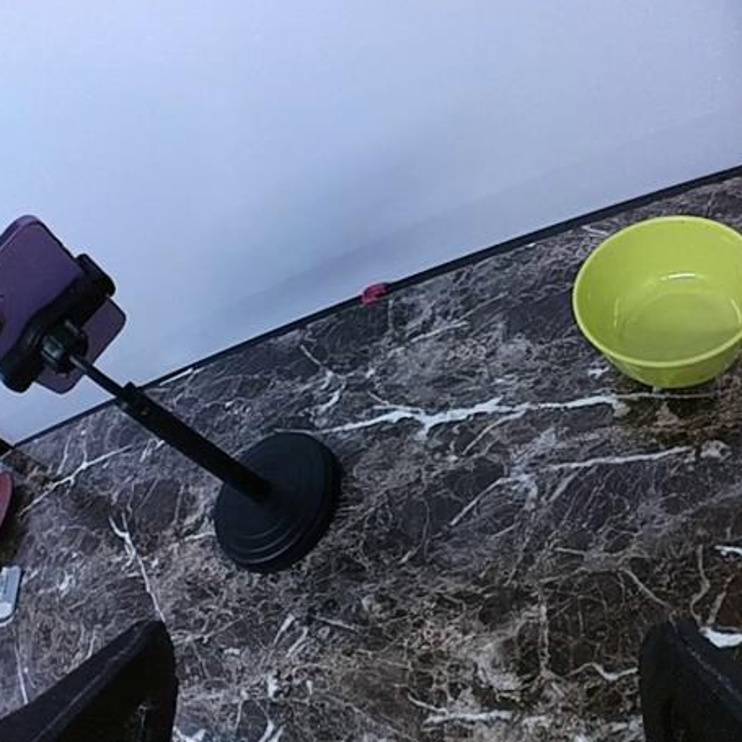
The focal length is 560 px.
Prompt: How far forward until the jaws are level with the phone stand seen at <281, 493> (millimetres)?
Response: About 251 millimetres.

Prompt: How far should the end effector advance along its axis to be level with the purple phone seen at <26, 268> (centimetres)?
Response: About 16.7 centimetres.

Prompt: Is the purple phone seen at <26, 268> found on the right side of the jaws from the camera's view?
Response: No.

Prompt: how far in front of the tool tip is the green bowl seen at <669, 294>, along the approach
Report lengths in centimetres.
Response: About 25.2 centimetres.

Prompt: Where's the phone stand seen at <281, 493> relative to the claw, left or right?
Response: Left.

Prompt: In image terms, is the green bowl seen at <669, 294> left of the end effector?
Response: No.

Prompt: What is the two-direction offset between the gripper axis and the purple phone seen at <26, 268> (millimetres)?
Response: Left: 187 millimetres and up: 37 millimetres.

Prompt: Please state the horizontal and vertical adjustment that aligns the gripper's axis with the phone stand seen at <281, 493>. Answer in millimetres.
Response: Left: 90 millimetres and down: 154 millimetres.

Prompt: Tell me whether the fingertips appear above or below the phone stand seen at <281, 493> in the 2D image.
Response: Below.

